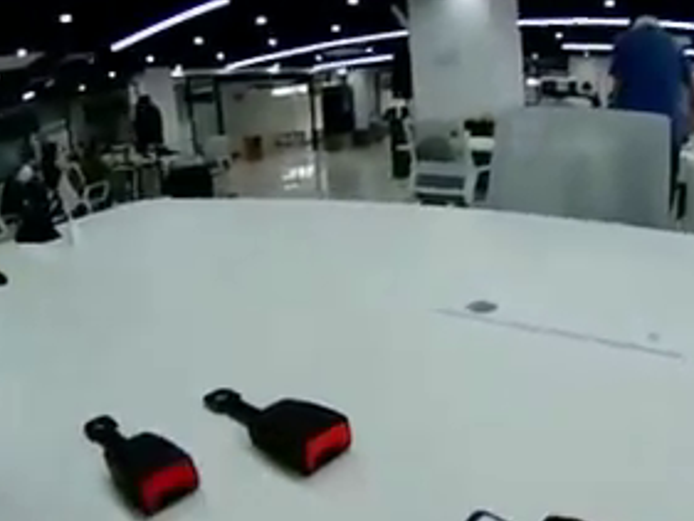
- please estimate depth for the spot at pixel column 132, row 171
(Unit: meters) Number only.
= 5.377
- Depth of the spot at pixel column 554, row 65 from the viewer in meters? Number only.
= 5.800
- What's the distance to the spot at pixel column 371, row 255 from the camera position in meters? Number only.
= 0.895
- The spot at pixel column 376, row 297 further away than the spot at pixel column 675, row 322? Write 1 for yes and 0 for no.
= 1
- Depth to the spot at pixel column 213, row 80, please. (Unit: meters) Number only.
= 6.106
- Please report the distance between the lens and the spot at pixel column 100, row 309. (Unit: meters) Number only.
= 0.735
